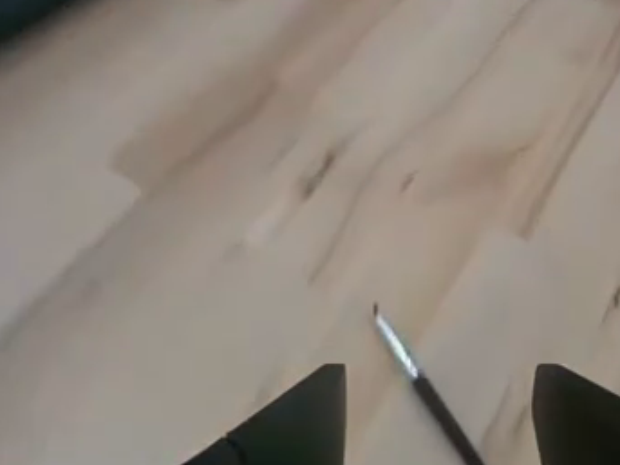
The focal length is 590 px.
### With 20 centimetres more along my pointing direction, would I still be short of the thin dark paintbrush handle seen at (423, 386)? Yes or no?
no

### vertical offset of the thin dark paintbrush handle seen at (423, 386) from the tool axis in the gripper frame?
6.5 centimetres down

